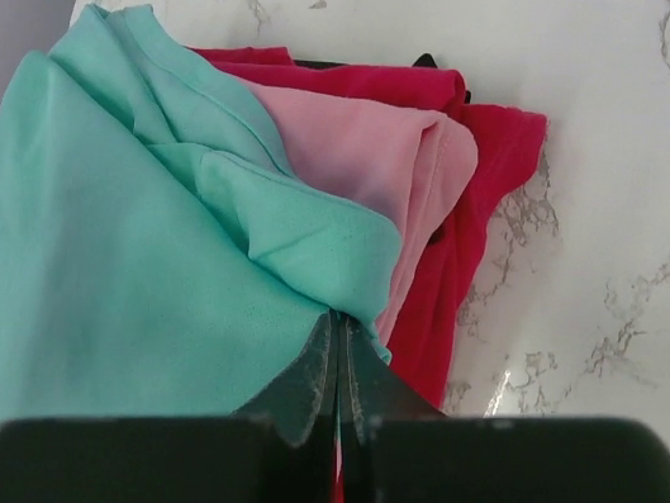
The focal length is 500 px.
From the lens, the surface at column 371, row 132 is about 156 millimetres away.
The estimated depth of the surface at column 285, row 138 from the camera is 175 millimetres.
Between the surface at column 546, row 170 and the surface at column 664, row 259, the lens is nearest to the surface at column 664, row 259.
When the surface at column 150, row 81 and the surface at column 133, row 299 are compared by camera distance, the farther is the surface at column 150, row 81.
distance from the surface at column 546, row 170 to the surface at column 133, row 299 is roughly 169 millimetres
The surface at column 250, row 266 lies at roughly 156 millimetres from the camera.
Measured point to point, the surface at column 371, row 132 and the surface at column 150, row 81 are 114 millimetres apart.
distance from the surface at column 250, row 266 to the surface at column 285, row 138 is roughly 49 millimetres
